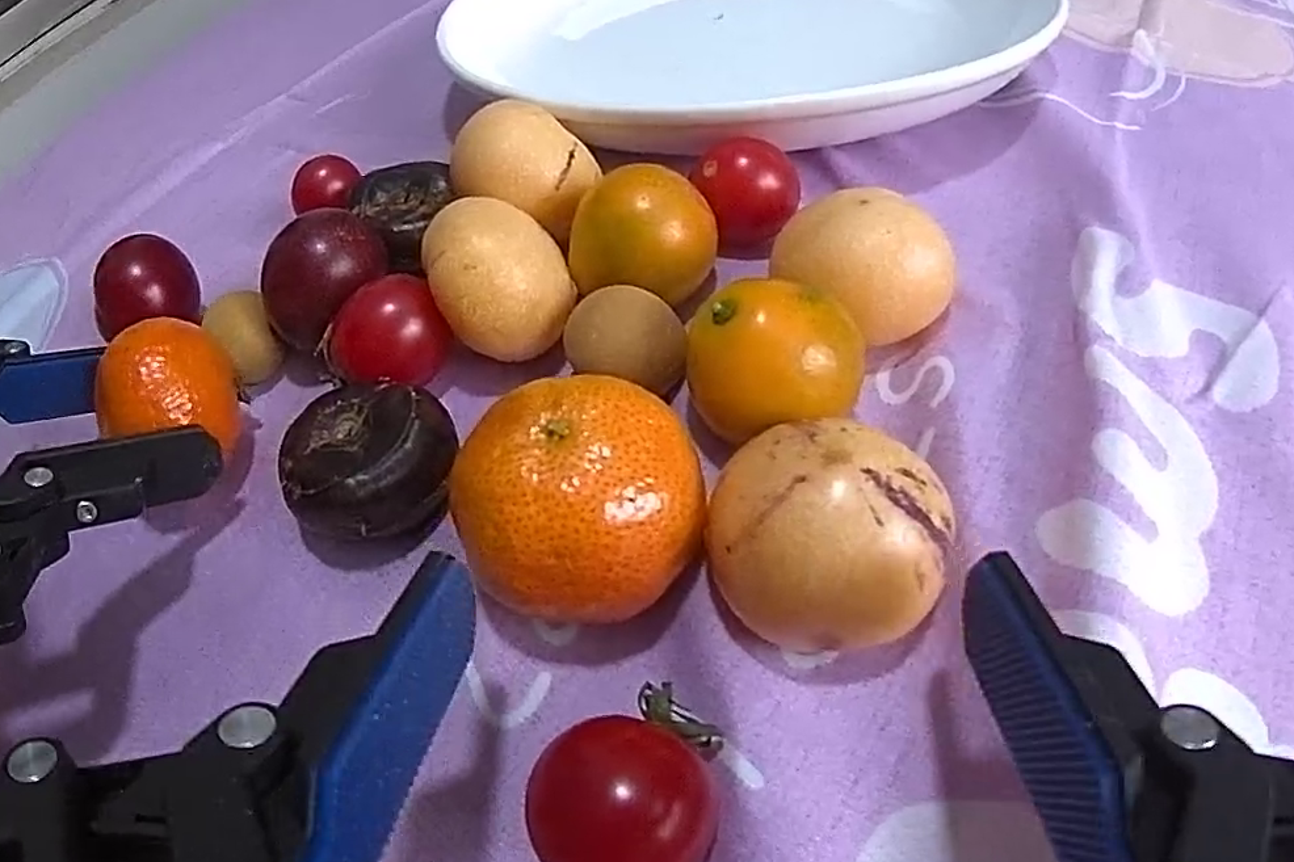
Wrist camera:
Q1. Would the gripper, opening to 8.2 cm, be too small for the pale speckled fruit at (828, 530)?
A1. No.

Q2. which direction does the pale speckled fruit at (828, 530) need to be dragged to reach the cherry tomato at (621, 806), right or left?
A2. left

